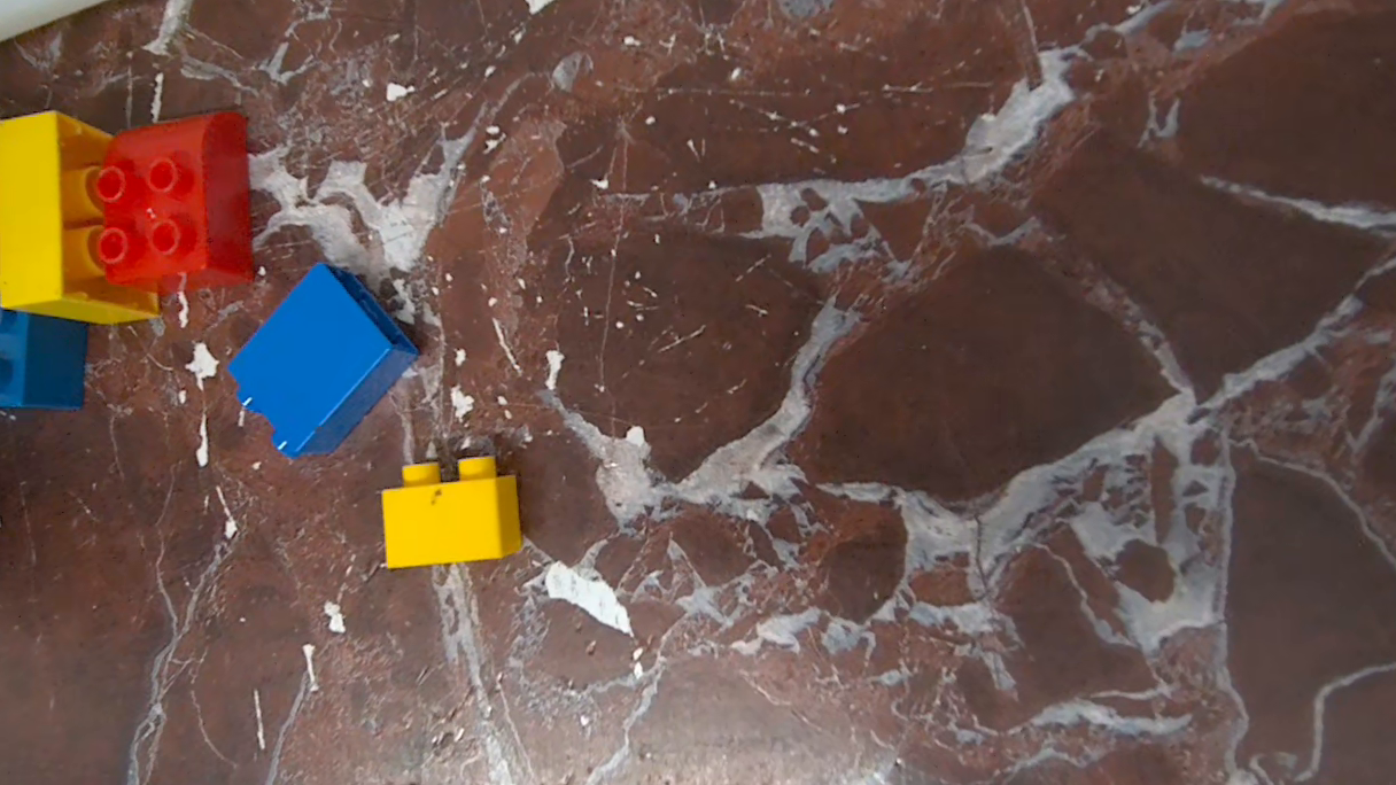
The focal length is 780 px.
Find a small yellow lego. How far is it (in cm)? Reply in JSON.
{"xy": [450, 521], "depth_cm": 20.0}
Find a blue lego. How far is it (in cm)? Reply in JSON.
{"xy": [327, 355], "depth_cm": 20.7}
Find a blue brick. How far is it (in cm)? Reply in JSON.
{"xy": [6, 359], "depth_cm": 21.8}
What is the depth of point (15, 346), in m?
0.219
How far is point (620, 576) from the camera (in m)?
0.208
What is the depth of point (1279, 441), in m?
0.185
